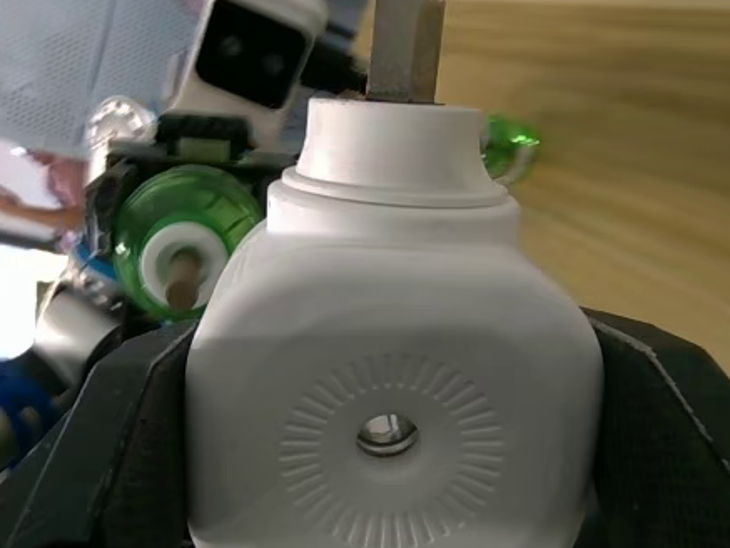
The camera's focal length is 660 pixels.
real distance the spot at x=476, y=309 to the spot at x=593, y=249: 36.8 cm
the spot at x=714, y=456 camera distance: 6.4 cm
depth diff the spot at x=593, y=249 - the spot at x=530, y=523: 33.4 cm
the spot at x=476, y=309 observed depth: 8.0 cm
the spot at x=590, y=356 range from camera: 8.5 cm
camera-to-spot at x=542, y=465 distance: 8.6 cm
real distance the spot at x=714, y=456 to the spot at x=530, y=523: 3.2 cm
